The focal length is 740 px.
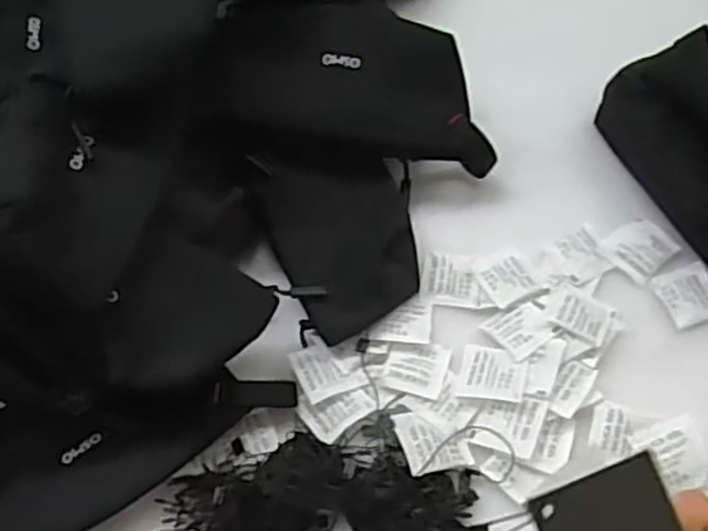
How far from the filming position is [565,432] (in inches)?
18.15

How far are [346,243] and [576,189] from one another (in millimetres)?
178

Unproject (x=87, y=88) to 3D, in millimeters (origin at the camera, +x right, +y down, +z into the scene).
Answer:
(-161, -107, 445)

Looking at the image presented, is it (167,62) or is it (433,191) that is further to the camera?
(433,191)

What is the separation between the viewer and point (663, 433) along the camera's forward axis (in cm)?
45.6

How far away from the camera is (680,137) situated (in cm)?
50.9

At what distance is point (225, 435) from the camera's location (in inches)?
18.24

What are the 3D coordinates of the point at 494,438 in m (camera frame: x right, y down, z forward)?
(0.086, 0.106, 0.458)

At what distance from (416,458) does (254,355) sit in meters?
0.127

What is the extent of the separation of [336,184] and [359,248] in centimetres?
6.0

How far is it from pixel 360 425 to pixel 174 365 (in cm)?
12.3

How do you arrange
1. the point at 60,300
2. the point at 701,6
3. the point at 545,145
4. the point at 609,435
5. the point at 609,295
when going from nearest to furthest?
the point at 60,300, the point at 609,435, the point at 609,295, the point at 545,145, the point at 701,6

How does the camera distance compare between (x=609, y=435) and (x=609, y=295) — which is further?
(x=609, y=295)

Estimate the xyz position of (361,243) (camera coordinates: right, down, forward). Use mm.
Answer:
(5, -15, 504)

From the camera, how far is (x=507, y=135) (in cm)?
57.9

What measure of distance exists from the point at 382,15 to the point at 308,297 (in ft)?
0.669

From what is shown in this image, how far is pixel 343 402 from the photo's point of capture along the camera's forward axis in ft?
1.544

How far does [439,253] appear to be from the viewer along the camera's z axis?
0.525m

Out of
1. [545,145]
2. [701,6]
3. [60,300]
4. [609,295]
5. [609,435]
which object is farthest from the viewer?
[701,6]

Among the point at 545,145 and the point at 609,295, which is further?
the point at 545,145

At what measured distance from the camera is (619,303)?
1.670 ft

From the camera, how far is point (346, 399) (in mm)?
471

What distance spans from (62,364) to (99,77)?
0.571 ft
